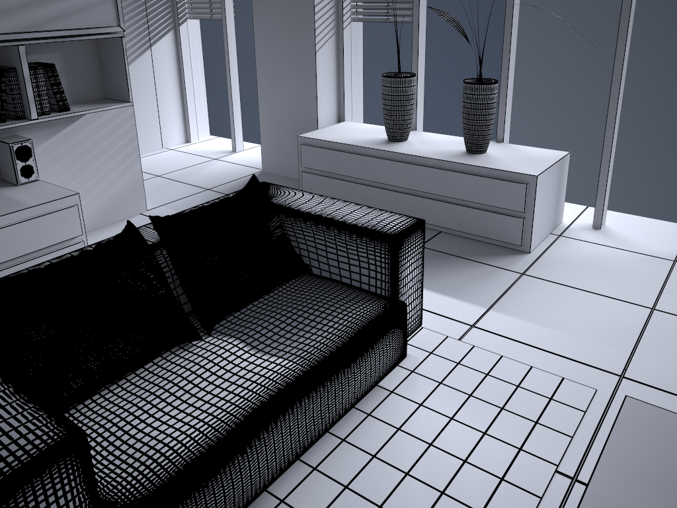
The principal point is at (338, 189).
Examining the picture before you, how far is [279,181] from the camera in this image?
4531 mm

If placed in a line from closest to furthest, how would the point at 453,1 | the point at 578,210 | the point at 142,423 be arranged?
1. the point at 142,423
2. the point at 578,210
3. the point at 453,1

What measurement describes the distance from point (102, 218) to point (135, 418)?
2356 millimetres

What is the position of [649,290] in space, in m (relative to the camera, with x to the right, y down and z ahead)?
(1.50, 0.49, 2.81)

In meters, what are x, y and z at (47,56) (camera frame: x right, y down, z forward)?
(-1.61, -0.74, 3.23)

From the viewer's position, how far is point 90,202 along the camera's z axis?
3.61m

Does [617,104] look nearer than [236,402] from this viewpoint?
No

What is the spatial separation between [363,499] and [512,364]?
873mm

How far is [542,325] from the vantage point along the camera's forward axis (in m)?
2.53

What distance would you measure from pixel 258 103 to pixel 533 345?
9.72 ft

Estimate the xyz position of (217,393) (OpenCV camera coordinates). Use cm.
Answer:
(-35, 59, 167)

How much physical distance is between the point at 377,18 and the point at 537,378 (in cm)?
286

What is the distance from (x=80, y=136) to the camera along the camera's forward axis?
349 centimetres

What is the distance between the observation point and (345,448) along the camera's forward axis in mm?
1868

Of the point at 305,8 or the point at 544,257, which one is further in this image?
the point at 305,8

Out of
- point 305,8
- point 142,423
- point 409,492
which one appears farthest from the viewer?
point 305,8

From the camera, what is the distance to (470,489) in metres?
1.71

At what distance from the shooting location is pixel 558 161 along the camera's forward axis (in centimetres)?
334

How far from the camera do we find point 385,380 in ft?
7.19

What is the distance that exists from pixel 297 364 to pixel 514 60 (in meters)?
2.61

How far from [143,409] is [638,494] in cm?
123

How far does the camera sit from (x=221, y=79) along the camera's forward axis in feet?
33.5

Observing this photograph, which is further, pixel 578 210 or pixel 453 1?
pixel 453 1
